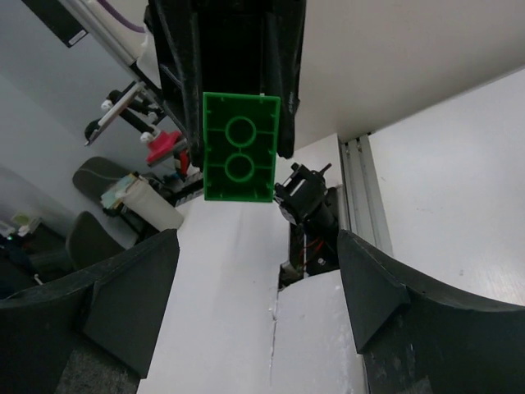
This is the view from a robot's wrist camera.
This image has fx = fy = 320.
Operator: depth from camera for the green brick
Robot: 5.4 inches
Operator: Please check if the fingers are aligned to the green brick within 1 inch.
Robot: No
